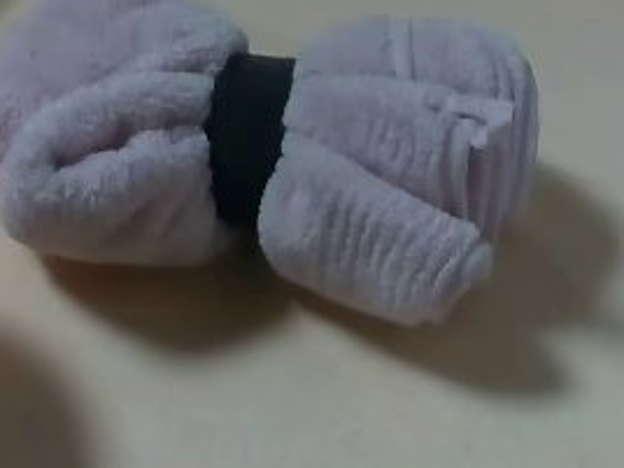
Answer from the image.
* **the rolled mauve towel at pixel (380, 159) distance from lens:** 42.1 centimeters
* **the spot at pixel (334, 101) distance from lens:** 42.9 centimeters
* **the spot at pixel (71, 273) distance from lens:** 49.2 centimeters
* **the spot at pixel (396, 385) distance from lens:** 45.2 centimeters
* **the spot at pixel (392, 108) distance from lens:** 42.2 centimeters
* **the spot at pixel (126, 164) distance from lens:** 42.7 centimeters
